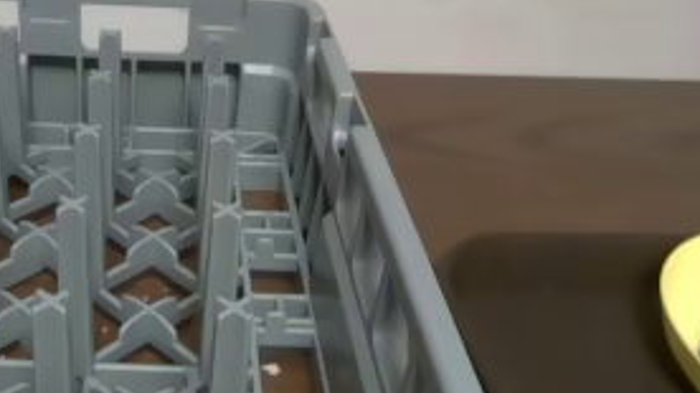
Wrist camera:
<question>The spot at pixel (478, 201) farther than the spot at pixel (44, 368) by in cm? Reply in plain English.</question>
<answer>The front-to-back separation from the spot at pixel (44, 368) back to the spot at pixel (478, 201) is 26.9 centimeters.</answer>
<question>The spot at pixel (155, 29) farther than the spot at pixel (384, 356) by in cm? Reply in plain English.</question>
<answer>The front-to-back separation from the spot at pixel (384, 356) back to the spot at pixel (155, 29) is 18.9 centimeters.</answer>
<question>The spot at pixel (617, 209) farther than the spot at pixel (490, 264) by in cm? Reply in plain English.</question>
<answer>The front-to-back separation from the spot at pixel (490, 264) back to the spot at pixel (617, 209) is 8.0 centimeters.</answer>
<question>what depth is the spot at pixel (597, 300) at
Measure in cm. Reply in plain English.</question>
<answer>The estimated depth of the spot at pixel (597, 300) from the camera is 42.8 centimeters.</answer>
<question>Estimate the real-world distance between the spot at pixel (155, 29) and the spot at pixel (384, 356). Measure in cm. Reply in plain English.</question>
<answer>Going straight from the spot at pixel (155, 29) to the spot at pixel (384, 356) covers 26.9 centimeters.</answer>
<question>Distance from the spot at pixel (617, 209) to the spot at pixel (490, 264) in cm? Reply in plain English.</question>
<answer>Straight-line distance, the spot at pixel (490, 264) to the spot at pixel (617, 209): 11.8 centimeters.</answer>
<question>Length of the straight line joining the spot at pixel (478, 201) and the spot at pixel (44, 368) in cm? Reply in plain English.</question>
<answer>The spot at pixel (478, 201) and the spot at pixel (44, 368) sit about 31.6 centimeters from each other.</answer>
